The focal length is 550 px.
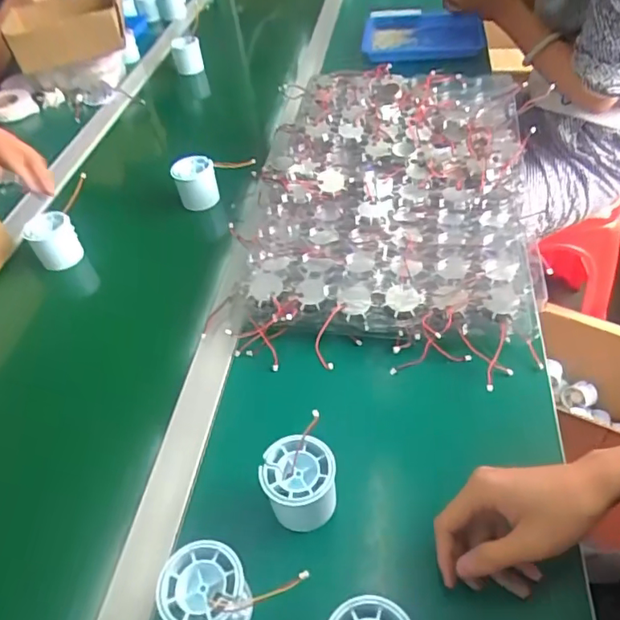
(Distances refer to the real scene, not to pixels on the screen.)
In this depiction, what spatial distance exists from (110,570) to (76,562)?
0.203ft

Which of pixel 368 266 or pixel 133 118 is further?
pixel 133 118

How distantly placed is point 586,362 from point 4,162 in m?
1.11

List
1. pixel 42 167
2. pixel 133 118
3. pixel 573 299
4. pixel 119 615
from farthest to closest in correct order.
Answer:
pixel 573 299
pixel 133 118
pixel 42 167
pixel 119 615

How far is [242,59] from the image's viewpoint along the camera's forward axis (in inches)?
58.20

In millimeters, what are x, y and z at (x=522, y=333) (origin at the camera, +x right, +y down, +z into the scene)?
(195, 22, 505)

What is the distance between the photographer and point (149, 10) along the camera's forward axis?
1259mm

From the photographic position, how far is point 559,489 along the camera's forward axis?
0.36m

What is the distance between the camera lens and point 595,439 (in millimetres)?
776

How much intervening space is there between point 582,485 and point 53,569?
81.7cm

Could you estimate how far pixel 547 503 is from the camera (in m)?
0.35

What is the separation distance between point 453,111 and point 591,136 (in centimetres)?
36.3

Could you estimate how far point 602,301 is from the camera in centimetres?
117.3

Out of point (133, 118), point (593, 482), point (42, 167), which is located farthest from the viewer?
point (133, 118)

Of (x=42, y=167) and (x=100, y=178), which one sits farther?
(x=100, y=178)

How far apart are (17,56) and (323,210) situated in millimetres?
681

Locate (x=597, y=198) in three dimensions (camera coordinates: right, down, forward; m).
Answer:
(0.518, -0.200, 0.988)

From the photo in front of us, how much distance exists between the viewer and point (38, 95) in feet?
3.27

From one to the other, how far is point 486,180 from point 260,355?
31.8 centimetres

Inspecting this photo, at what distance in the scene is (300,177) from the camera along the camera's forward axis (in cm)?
63.9

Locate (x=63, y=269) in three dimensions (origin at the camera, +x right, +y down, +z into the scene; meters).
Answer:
(-0.304, -0.050, 0.678)

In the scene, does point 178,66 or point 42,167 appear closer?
point 42,167

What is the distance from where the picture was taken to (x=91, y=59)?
3.248 feet
